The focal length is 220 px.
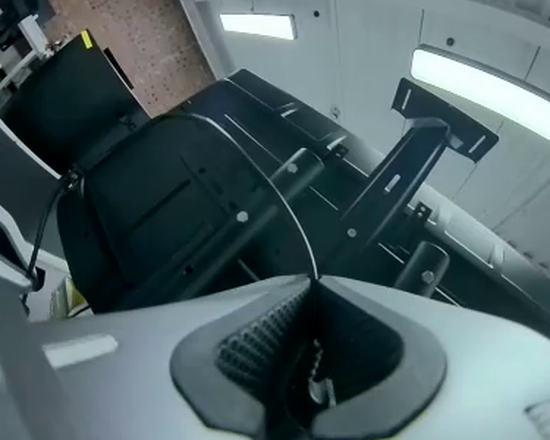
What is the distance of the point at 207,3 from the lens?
7.188ft

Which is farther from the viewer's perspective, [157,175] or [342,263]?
[157,175]

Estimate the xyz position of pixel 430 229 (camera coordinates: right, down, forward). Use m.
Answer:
(0.296, 0.031, 0.366)

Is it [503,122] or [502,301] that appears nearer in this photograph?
[502,301]

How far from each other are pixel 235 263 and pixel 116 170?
1.490 ft

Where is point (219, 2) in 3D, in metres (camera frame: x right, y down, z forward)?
(-0.880, -2.726, 2.021)

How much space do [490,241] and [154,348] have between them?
571mm

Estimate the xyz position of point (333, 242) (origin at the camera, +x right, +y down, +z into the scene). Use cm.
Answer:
(7.8, 3.2, 29.6)

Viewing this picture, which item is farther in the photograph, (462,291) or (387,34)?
(387,34)

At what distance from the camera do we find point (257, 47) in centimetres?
226.2

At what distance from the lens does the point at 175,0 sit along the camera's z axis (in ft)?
6.872

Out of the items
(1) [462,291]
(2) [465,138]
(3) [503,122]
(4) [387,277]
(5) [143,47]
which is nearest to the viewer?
(4) [387,277]

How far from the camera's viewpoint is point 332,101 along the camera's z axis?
2.076 m

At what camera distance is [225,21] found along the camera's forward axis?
1.769m

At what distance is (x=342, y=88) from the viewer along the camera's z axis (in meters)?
1.812

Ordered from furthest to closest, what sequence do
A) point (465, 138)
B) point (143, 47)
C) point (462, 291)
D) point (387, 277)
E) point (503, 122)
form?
point (143, 47)
point (503, 122)
point (465, 138)
point (462, 291)
point (387, 277)

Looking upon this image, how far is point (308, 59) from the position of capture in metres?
1.821

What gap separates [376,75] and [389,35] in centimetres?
37.8

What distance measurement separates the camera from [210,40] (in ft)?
8.827

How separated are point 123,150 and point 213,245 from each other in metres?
0.478

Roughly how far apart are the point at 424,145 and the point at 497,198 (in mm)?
1938

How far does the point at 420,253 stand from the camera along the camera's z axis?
0.237m

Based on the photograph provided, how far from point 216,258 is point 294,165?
15.5 cm
